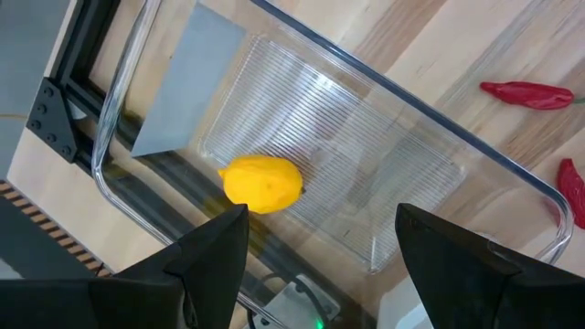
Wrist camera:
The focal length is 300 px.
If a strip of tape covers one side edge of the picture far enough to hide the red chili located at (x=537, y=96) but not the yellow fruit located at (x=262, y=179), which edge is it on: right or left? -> right
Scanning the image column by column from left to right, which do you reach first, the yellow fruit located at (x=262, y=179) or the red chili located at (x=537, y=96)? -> the yellow fruit
